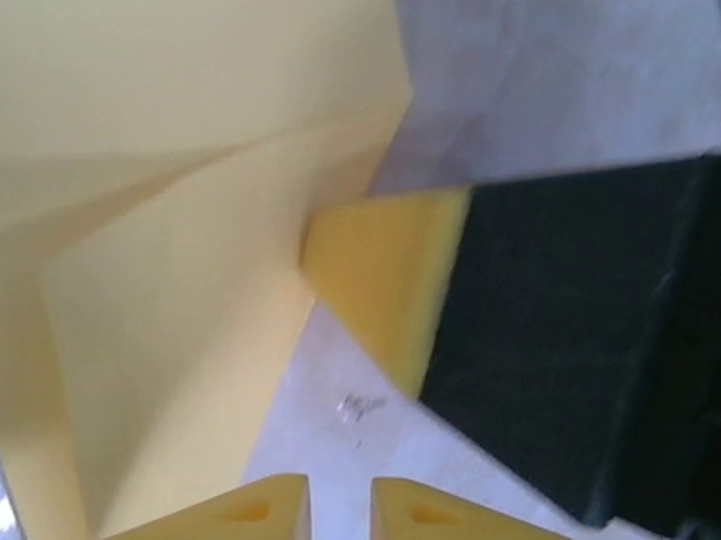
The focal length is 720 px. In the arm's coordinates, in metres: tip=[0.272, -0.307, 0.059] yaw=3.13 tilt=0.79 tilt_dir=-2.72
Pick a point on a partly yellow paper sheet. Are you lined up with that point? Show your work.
Partly yellow paper sheet: pixel (123, 6)
Spot straight below the gripper: (166, 412)
Offset right in the image ≈ -0.005 m
Offset up in the image ≈ 0.069 m
Image right, in the arm's axes = (cos(yaw), sin(yaw)) = (cos(3.13), sin(3.13)) = (-1.000, 0.012)
Image up, in the arm's axes = (-sin(yaw), cos(yaw)) = (-0.012, -1.000)
Move = offset right × image right + offset up × image up = -0.005 × (-1.000, 0.012) + 0.069 × (-0.012, -1.000) = (0.004, -0.069) m
Goal = tip + move = (0.272, -0.307) + (0.004, -0.069) = (0.276, -0.376) m
Distance to move = √(0.004² + (-0.069)²) = 0.069 m
Lined up (within 0.02 m)? 0.069 ≥ 0.02, so no
